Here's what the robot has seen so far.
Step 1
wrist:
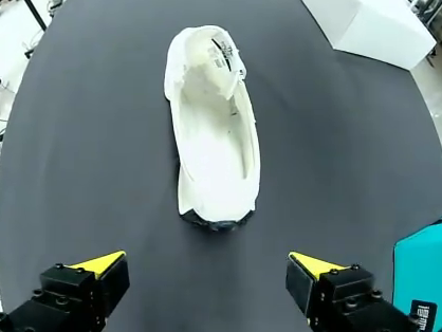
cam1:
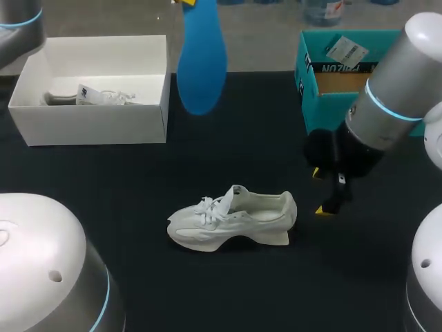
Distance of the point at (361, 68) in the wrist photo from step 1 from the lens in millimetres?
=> 380
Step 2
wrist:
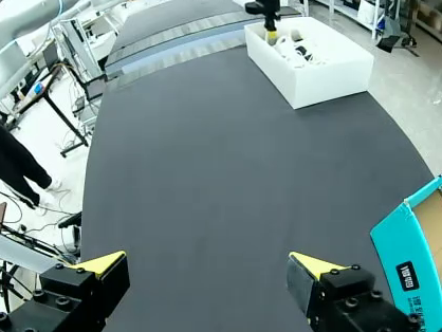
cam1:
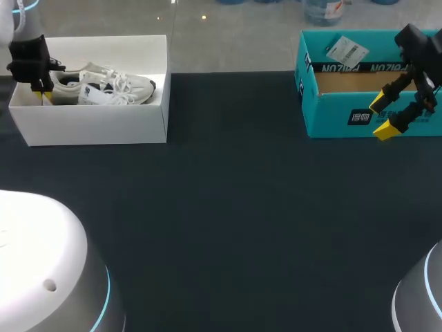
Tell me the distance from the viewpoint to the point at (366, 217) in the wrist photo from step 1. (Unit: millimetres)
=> 283
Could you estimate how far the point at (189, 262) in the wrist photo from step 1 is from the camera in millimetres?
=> 246
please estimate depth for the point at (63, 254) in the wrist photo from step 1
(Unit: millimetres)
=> 228
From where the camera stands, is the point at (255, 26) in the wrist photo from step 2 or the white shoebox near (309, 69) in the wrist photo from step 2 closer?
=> white shoebox near (309, 69) in the wrist photo from step 2
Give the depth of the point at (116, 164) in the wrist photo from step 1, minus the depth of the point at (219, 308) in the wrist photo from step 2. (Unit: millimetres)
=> -88
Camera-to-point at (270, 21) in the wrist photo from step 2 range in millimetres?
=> 637
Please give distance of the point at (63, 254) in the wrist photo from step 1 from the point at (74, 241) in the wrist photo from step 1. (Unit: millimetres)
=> 29
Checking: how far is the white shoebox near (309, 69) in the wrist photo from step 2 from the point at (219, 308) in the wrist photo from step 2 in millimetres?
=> 587
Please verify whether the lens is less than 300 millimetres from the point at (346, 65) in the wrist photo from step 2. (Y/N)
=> N.
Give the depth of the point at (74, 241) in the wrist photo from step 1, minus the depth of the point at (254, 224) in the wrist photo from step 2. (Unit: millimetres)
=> -213
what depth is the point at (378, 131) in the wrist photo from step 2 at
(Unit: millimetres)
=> 522
